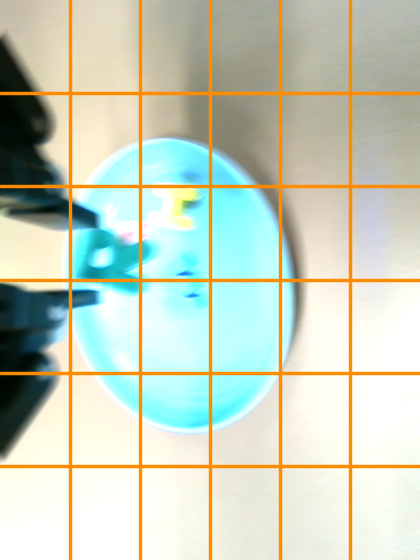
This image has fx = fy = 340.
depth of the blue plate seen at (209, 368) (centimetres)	23.4
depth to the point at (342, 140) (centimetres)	17.8
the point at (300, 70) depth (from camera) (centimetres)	18.7
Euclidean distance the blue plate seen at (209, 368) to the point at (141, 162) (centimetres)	15.0
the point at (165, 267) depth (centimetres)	24.3
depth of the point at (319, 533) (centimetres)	21.0
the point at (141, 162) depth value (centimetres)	23.7
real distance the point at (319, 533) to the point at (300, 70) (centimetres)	27.4
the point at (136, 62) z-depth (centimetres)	25.2
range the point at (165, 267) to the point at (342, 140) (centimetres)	13.6
